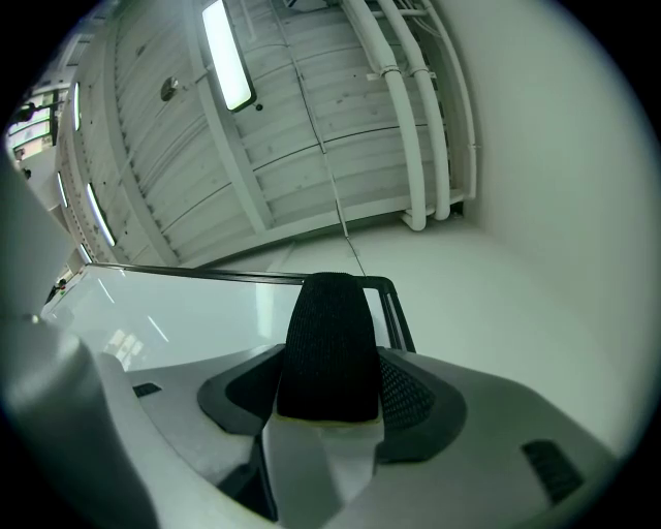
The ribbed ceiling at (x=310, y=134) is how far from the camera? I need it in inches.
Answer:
36.9 inches
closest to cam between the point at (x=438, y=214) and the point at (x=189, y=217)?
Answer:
the point at (x=438, y=214)
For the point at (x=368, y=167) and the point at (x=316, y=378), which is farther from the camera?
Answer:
the point at (x=368, y=167)
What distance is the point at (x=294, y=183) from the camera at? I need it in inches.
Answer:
45.3 inches
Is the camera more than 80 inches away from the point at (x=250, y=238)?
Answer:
no
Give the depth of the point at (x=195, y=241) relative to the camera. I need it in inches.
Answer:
59.6 inches
